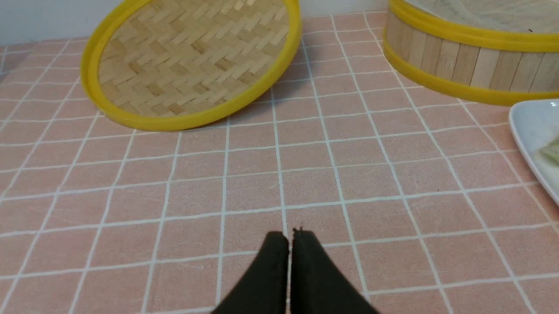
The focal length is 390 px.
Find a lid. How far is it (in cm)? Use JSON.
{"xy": [192, 61], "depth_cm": 40.3}
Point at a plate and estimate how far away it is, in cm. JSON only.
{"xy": [531, 126], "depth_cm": 35.8}
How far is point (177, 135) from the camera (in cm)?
37.7
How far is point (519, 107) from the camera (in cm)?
36.3
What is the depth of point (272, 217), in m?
0.299
